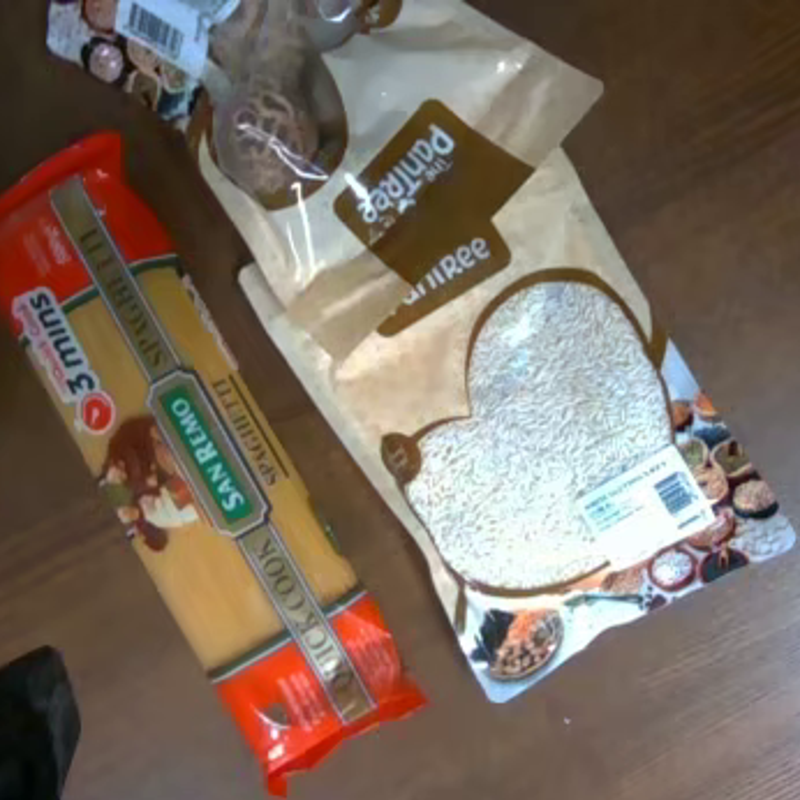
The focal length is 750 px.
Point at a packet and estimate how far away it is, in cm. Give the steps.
Position in the image: (65, 243)
Edges: (23, 180), (355, 733)
Apparent size = sqrt((355 - 23)^2 + (733 - 180)^2) = 645 px
Physical size ≈ 29.8 cm
Depth = focal length * physical size / apparent size = 750 * 29.8 / 645 = 34.7 cm
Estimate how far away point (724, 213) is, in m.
0.338
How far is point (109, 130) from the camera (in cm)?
37.2
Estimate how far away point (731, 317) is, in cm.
33.9
